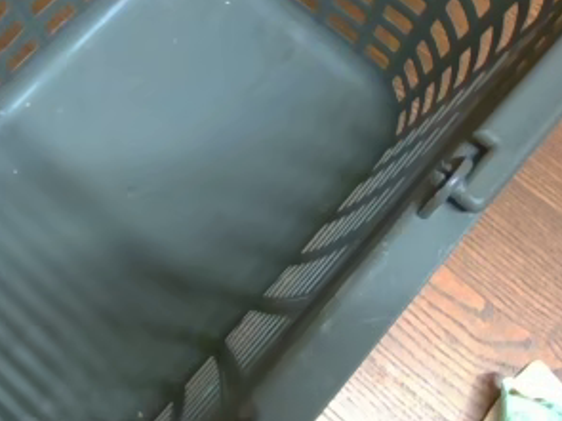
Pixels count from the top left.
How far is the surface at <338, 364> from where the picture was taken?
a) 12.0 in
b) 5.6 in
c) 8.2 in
b
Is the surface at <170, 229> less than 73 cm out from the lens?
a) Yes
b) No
a
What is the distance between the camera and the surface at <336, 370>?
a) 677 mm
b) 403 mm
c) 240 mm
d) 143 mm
d
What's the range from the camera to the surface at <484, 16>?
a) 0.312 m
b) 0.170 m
a
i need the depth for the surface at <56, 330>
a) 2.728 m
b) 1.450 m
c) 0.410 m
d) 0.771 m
c
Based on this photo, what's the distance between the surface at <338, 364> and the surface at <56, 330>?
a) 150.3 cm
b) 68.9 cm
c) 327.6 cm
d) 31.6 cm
d
